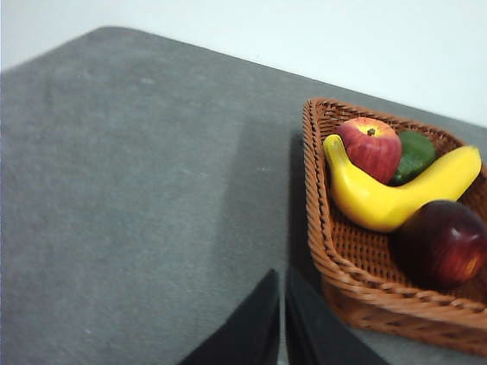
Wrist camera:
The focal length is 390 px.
Q: in the gripper frame, how should the end effector translate to align with the wicker basket at (406,311) (cm)? Leave out the unit. Positive means right and up.
(6.6, -6.9)
How far ahead of the fingertips, in the direction they point, is the red apple at (370,146) (cm)? Leave out the unit.
23.0
how far is the hand from the plum at (443,242) at the finger tips
Report lengths in cm. Leave out the unit.
19.3
Along the approach axis only, how far from the fingertips to the banana at (389,194) (cm)? Leave out the unit.
19.6
Do we move right or left to line up with the banana at (389,194)?
right
How far must the jaws travel forward to reach the level of the wicker basket at (406,311) (cm)? Leave out the unit.
7.2
Left of the end effector or right of it, where's the red apple at (370,146)?
right
Compute the distance between the fingertips and the green fruit at (416,154). Report lengths in cm. Leave out the unit.
31.1
